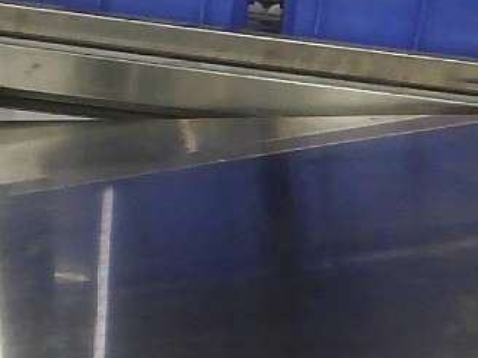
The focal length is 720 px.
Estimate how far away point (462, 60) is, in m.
0.71
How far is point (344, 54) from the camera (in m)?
0.69
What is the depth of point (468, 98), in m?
0.70
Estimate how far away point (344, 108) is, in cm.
66.0
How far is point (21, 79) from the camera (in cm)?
65.0
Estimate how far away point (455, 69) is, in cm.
69.1
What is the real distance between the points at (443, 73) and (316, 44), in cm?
12.5
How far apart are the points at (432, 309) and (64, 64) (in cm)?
43.9
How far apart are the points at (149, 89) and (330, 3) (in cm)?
19.7
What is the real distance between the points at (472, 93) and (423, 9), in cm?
9.5
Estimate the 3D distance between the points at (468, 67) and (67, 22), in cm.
38.5
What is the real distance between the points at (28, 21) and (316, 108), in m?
0.28
